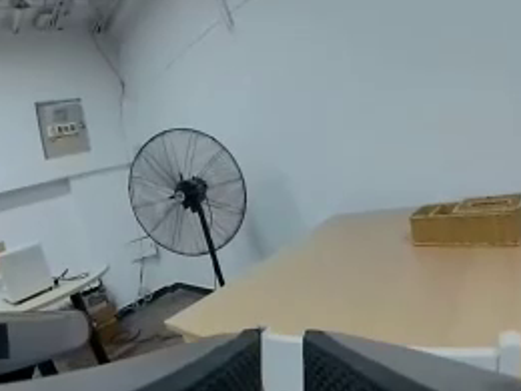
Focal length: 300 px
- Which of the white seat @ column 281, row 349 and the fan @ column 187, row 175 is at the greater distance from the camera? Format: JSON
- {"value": "fan"}
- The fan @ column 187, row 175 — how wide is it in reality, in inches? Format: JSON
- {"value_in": 32.2}
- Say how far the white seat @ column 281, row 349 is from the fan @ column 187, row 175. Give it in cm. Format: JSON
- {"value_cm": 167.7}
